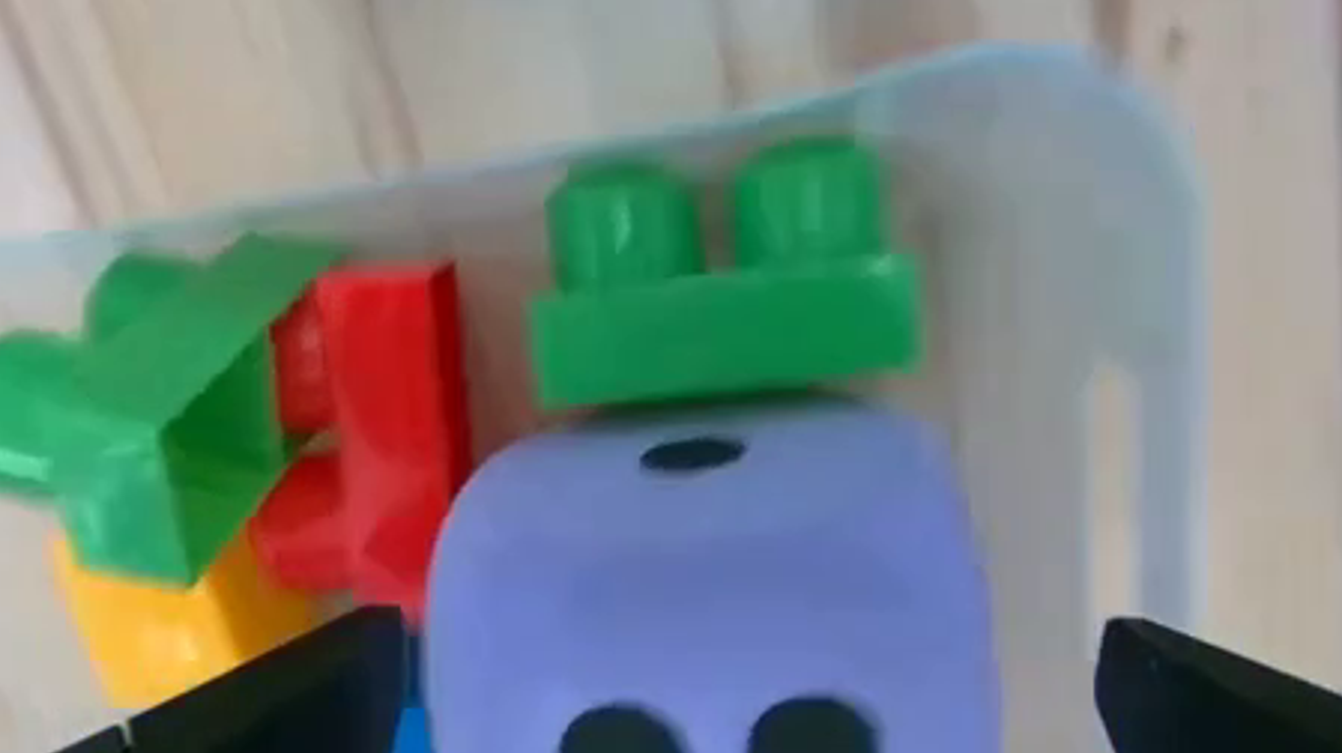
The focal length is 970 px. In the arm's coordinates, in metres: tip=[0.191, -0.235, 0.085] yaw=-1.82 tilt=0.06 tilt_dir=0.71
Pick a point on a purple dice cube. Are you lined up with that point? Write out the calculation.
Purple dice cube: at (721, 703)
Where the gripper would land: (755, 606)
Gap right in the image: about -0.004 m
Gap up in the image: about -0.012 m
Image right, in the arm's axes = (cos(yaw), sin(yaw)) = (cos(-1.82), sin(-1.82)) = (-0.247, -0.969)
Image up, in the arm's axes = (-sin(yaw), cos(yaw)) = (0.969, -0.247)
Move = gap right * image right + gap up * image up = -0.004 * (-0.247, -0.969) + (-0.012) * (0.969, -0.247) = (-0.011, 0.007) m
New position = tip + move = (0.191, -0.235) + (-0.011, 0.007) = (0.180, -0.228) m
Length of the move = sqrt((-0.011)^2 + 0.007^2) = 0.013 m
Lined up (within 0.02 m)? 0.013 < 0.02, so yes
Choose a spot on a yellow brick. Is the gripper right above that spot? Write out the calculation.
Yellow brick: at (159, 617)
Where the gripper would land: (755, 606)
Gap right in the image: about -0.104 m
Gap up in the image: about -0.025 m
Image right, in the arm's axes = (cos(yaw), sin(yaw)) = (cos(-1.82), sin(-1.82)) = (-0.247, -0.969)
Image up, in the arm's axes = (-sin(yaw), cos(yaw)) = (0.969, -0.247)
Move = gap right * image right + gap up * image up = -0.104 * (-0.247, -0.969) + (-0.025) * (0.969, -0.247) = (0.001, 0.107) m
New position = tip + move = (0.191, -0.235) + (0.001, 0.107) = (0.192, -0.128) m
Length of the move = sqrt(0.001^2 + 0.107^2) = 0.107 m
Lined up (within 0.02 m)? 0.107 >= 0.02, so no
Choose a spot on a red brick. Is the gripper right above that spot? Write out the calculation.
Red brick: at (381, 425)
Where the gripper would land: (755, 606)
Gap right in the image: about -0.061 m
Gap up in the image: about 0.010 m
Image right, in the arm's axes = (cos(yaw), sin(yaw)) = (cos(-1.82), sin(-1.82)) = (-0.247, -0.969)
Image up, in the arm's axes = (-sin(yaw), cos(yaw)) = (0.969, -0.247)
Move = gap right * image right + gap up * image up = -0.061 * (-0.247, -0.969) + 0.010 * (0.969, -0.247) = (0.025, 0.057) m
New position = tip + move = (0.191, -0.235) + (0.025, 0.057) = (0.216, -0.178) m
Length of the move = sqrt(0.025^2 + 0.057^2) = 0.062 m
Lined up (within 0.02 m)? 0.062 >= 0.02, so no
